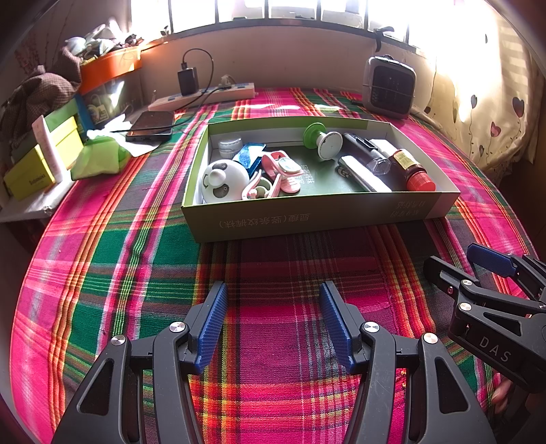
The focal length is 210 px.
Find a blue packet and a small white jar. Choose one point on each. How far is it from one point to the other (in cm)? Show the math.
Blue packet: at (250, 154), depth: about 19.3 cm
Small white jar: at (229, 145), depth: about 20.7 cm
Offset across the image: about 3.0 cm
Depth offset = 20.7 - 19.3 = 1.4 cm
Total distance = sqrt(offset across the image^2 + depth offset^2) = sqrt(3.0^2 + 1.4^2) = 3.3 cm
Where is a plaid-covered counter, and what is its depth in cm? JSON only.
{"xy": [102, 260], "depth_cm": 13.8}
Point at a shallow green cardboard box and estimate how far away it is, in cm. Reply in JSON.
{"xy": [307, 215], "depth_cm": 13.6}
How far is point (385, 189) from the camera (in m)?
0.168
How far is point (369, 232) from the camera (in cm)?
15.3
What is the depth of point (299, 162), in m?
0.211
